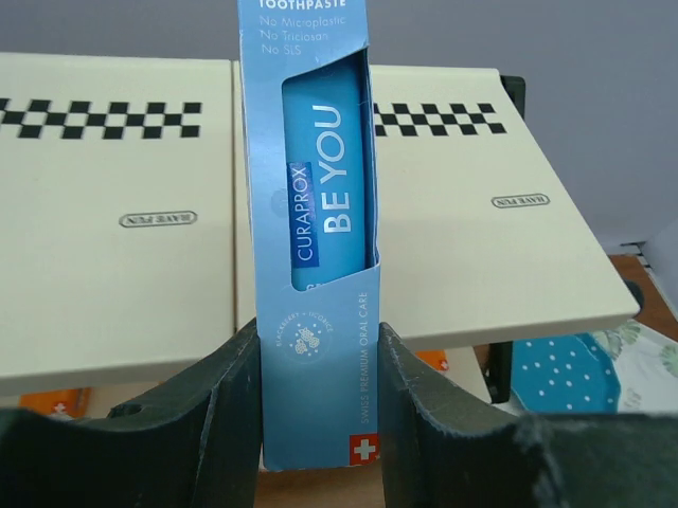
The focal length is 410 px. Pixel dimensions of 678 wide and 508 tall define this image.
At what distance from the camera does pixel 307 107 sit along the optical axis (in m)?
0.124

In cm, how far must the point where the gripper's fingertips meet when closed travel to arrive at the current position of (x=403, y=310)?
8.2

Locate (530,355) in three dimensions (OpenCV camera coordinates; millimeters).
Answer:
(304, 161, 678)

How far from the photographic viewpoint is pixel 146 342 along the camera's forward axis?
19.3 cm

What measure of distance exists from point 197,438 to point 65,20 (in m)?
0.472

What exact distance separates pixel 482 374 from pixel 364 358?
356 millimetres

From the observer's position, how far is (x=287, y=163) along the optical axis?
123mm

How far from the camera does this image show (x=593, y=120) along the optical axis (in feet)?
1.915

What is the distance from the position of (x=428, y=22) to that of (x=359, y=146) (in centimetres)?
38.6

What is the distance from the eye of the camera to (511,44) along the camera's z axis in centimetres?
47.0

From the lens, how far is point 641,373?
0.697 m

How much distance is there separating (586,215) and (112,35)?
0.796m

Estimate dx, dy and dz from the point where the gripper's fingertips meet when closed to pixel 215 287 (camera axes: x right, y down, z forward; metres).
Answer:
(-0.059, -0.009, 0.066)

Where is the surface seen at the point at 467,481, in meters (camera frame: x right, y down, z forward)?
(0.014, 0.026, 0.047)

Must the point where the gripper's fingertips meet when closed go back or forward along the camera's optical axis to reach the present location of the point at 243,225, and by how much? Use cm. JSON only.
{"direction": "forward", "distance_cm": 9.0}

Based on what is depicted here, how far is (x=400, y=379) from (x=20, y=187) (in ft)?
0.831

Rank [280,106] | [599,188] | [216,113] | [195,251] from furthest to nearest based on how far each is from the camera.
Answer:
[599,188] → [216,113] → [195,251] → [280,106]

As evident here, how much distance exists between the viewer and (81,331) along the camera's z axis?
7.53 inches

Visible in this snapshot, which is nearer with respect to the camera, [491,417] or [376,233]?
[491,417]

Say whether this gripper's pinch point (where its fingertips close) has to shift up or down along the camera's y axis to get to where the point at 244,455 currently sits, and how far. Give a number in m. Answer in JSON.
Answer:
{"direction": "down", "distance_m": 0.022}

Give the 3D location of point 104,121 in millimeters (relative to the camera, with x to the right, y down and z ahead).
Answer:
(-160, -90, 271)

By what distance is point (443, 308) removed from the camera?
0.224 meters

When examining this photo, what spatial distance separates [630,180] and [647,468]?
2.763 feet

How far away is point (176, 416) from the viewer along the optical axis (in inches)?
2.49

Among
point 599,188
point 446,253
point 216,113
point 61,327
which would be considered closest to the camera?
point 61,327

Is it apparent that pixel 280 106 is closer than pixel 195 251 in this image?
Yes

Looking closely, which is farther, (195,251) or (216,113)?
(216,113)
